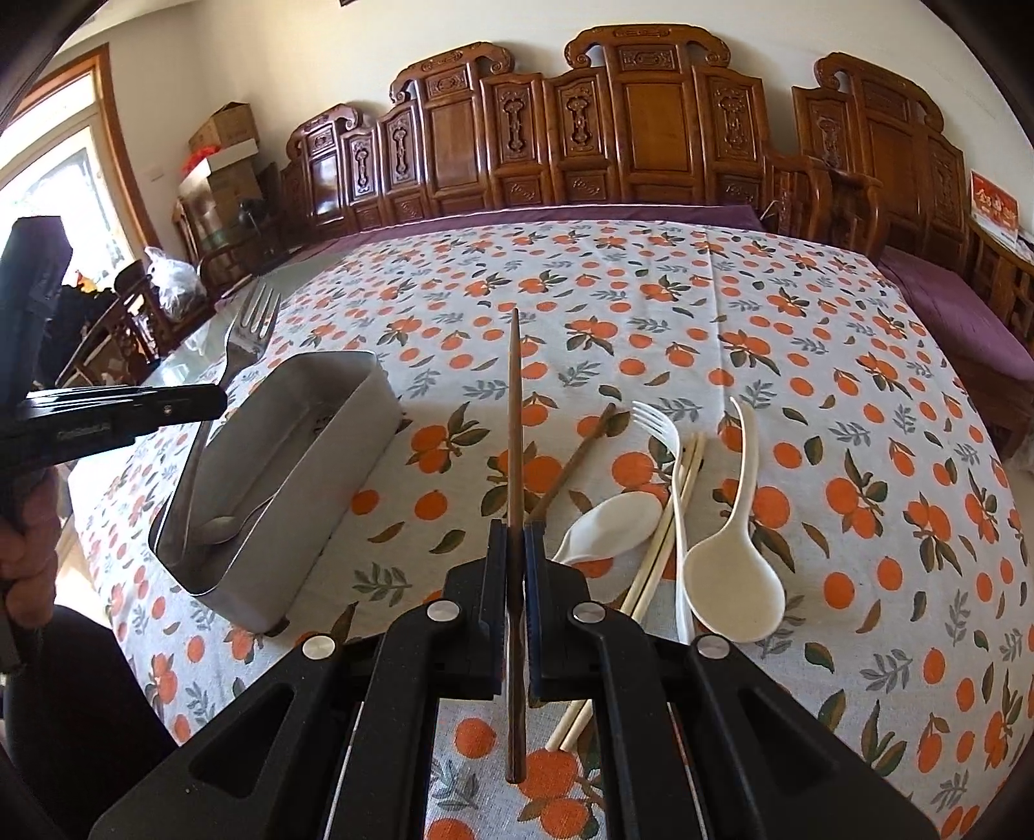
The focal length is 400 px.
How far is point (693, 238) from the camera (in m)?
0.48
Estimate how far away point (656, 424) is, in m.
0.24
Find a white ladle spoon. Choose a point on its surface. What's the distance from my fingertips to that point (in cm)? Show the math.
Where the fingertips would meet: pixel (518, 546), depth ≈ 12.9 cm
White ladle spoon: pixel (615, 526), depth ≈ 18.5 cm
Forward = object depth - fingertip depth = 18.5 - 12.9 = 5.6 cm
Right of the fingertips ≈ 4.8 cm
Down from the fingertips ≈ 0.7 cm
Straight-line distance = √(forward² + right² + down²) = √(5.6² + 4.8² + 0.7²) = 7.4 cm
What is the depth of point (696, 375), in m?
0.27
